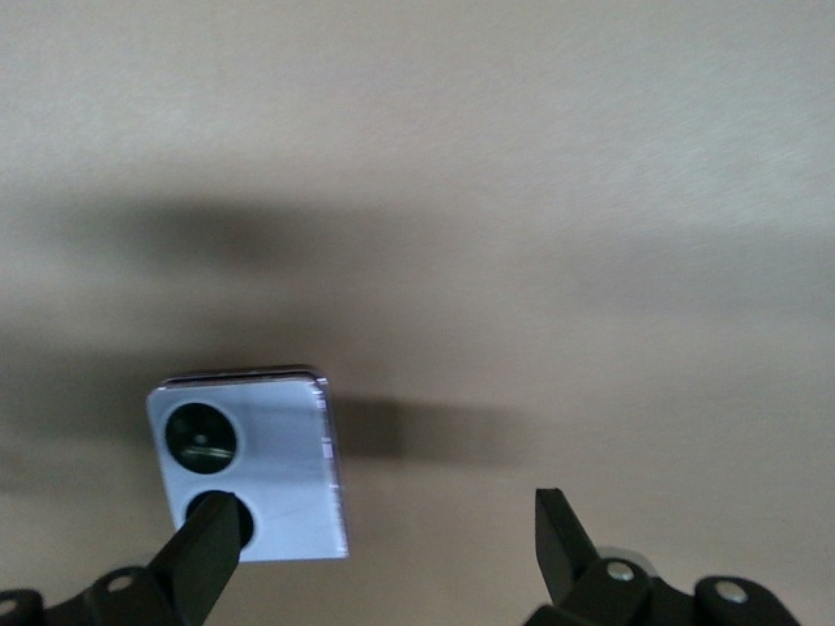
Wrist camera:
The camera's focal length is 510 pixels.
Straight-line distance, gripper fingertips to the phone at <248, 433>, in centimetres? 7.0 cm
